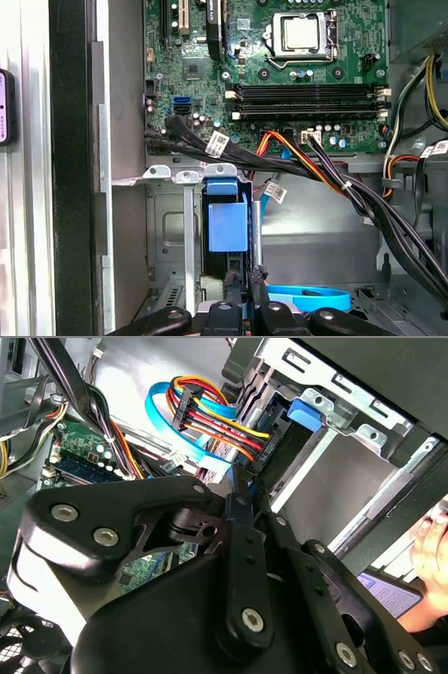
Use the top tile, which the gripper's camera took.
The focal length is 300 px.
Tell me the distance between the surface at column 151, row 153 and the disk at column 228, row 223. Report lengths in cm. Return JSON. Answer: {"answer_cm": 16.6}
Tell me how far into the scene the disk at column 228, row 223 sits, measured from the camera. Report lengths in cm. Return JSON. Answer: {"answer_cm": 16.1}
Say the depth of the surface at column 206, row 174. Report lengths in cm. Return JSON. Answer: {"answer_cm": 15.9}
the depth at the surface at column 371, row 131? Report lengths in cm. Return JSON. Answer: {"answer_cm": 30.0}
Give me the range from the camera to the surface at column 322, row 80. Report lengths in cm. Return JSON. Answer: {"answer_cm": 29.8}
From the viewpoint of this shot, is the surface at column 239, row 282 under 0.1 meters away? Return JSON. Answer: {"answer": false}
